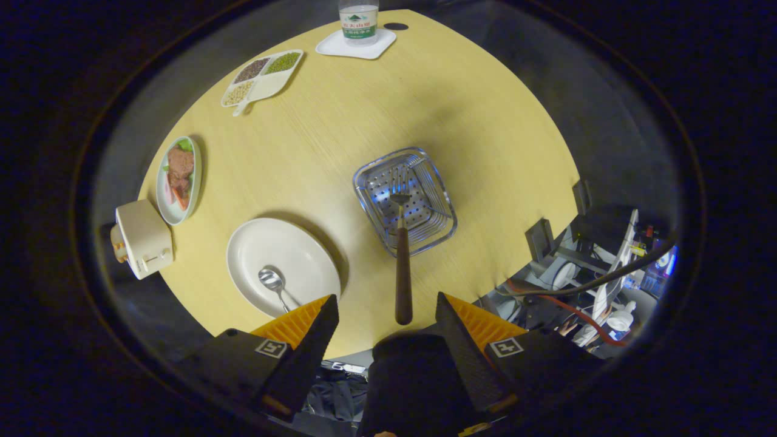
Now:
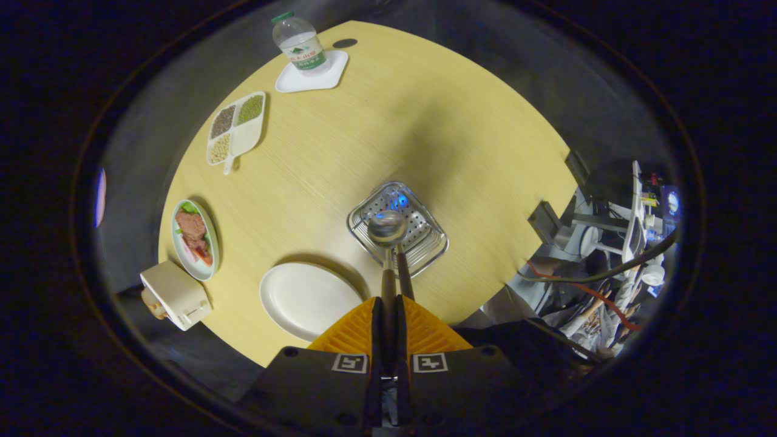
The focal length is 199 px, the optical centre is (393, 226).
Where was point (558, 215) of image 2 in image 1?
[554, 236]
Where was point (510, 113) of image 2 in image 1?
[533, 126]
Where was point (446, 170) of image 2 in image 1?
[460, 158]
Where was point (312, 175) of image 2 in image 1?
[323, 132]
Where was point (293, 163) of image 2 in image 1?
[307, 118]
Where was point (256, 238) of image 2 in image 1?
[241, 188]
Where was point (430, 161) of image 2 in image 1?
[447, 147]
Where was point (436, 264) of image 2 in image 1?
[424, 251]
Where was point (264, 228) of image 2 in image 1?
[254, 178]
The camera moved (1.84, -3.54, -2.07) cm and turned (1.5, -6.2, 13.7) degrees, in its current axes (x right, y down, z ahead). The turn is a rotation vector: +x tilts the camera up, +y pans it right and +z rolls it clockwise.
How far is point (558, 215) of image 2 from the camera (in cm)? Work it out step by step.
In image 1: (554, 236)
Lens distortion: too large to triangulate
Depth by eye ≈ 28.5 cm
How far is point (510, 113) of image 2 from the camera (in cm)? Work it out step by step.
In image 1: (533, 126)
Lens distortion: too large to triangulate
Depth by eye ≈ 25.8 cm
